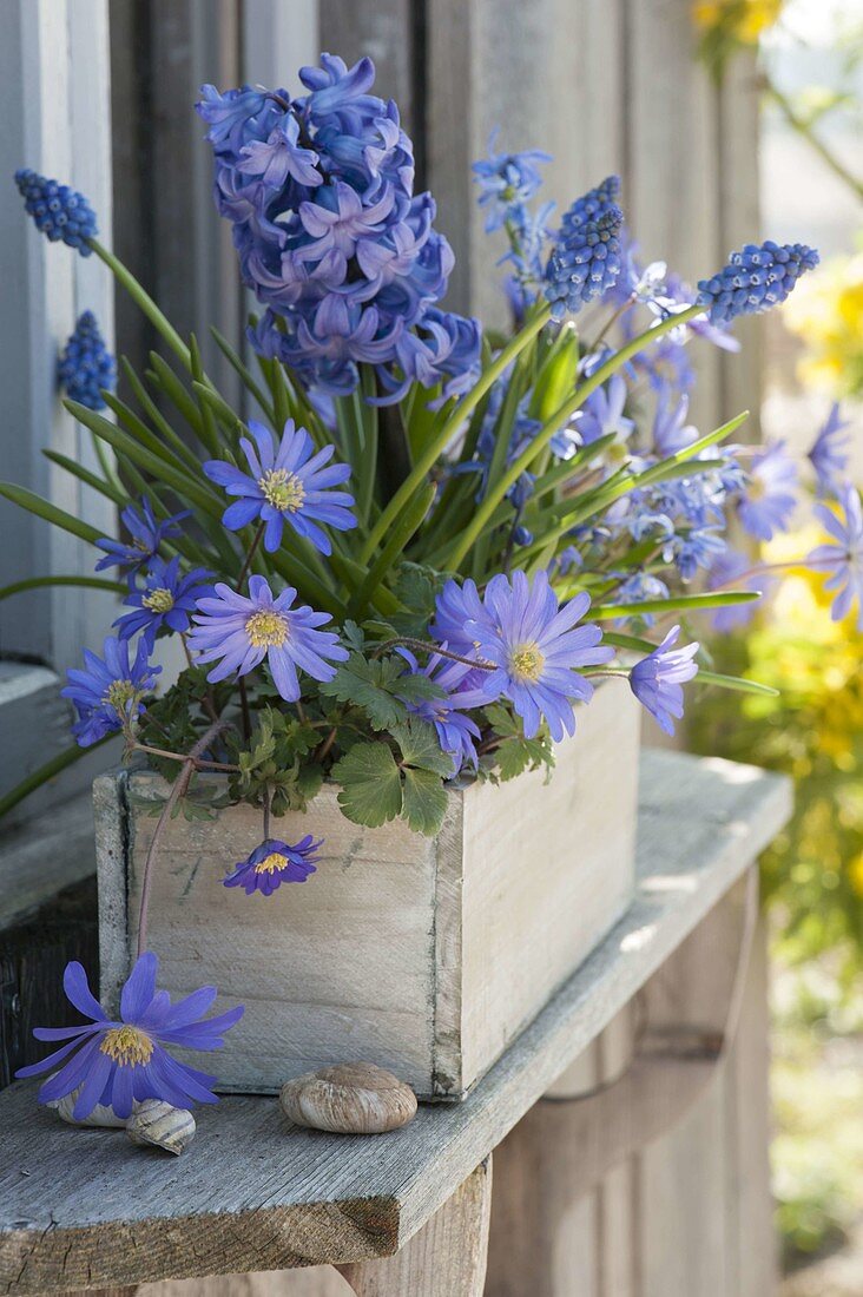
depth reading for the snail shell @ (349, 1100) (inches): 25
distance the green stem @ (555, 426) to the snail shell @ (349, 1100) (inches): 9
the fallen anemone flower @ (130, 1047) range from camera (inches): 25
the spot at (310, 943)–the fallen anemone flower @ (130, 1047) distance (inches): 3
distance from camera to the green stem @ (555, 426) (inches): 28
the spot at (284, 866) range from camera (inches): 25
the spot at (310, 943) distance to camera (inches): 27
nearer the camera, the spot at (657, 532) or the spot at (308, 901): spot at (308, 901)
